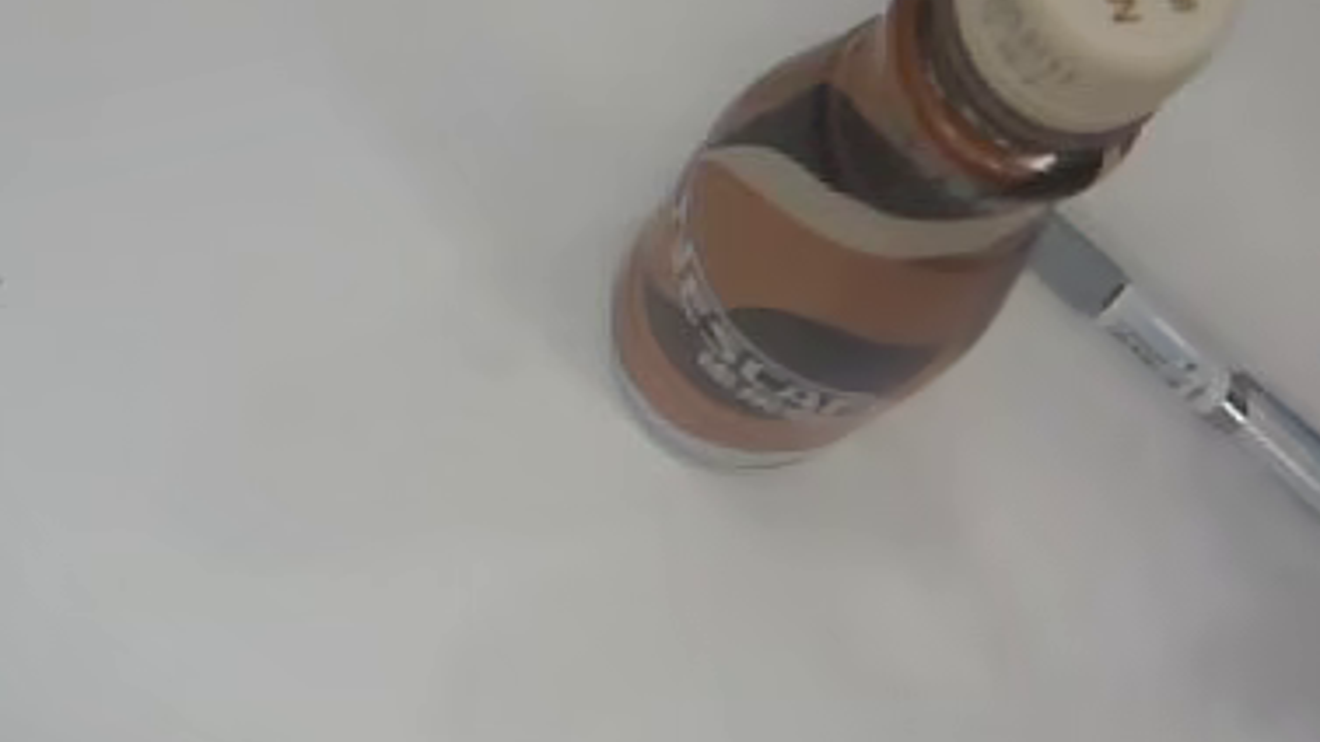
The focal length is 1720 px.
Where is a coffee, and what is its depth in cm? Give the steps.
Position in the image: (873, 225)
Endpoints: (819, 47), (1029, 257)
Size in pixels = sqrt((1029 - 819)^2 + (257 - 47)^2) = 297 px
Actual size ≈ 4.4 cm
Distance from the camera = focal length * actual size / size in pixels = 1720 * 4.4 / 297 = 25.5 cm
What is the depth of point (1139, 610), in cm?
38.0
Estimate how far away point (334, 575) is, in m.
0.33
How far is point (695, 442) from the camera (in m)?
0.34
